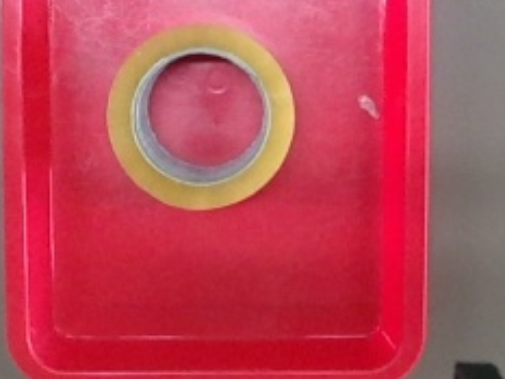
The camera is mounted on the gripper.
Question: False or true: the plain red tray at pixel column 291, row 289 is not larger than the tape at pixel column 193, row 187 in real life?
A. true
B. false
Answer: B

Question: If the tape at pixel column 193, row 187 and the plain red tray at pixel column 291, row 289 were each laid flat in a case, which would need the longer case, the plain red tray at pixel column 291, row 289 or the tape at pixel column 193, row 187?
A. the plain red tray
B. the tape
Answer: A

